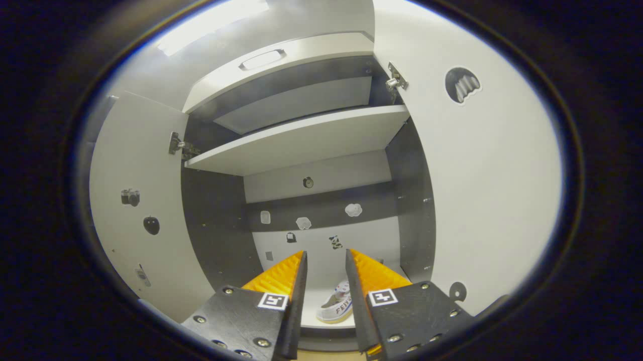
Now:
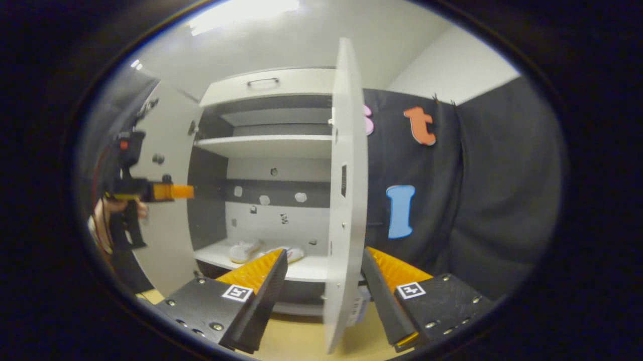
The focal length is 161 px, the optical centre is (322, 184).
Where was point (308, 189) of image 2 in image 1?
[362, 197]
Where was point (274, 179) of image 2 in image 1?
[311, 193]
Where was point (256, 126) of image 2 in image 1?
[268, 126]
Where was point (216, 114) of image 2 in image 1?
[208, 119]
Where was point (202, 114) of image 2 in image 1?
[188, 122]
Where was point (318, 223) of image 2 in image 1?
[384, 240]
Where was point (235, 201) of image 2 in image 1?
[264, 231]
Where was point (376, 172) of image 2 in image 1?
hidden
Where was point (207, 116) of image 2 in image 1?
[196, 124]
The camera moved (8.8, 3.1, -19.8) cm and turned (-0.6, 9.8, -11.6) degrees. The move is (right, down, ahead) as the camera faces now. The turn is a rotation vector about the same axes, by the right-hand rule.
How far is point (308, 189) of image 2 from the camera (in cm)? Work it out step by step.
Same point in image 1: (362, 197)
Lens distortion: small
With the camera's turn undone = (362, 197) rotated by (0.6, -9.8, 11.6) degrees = (331, 200)
Shift in x = 331 - 308 = 23 px
Pixels from centre = 331 - 322 = 9 px
Depth = (focal length × move right - pixels from centre × move ahead) / shift = (161 × 8.8 - 9 × (-19.8)) / 23 = (1416.8 - (-178.2)) / 23 = 1595 / 23 = 69.3 cm
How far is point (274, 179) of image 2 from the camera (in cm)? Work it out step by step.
Same point in image 1: (311, 193)
Lens distortion: small
With the camera's turn undone = (311, 193) rotated by (0.6, -9.8, 11.6) degrees = (281, 186)
Shift in x = 281 - 274 = 7 px, too small to triangulate
Depth by eye ≈ 68.9 cm
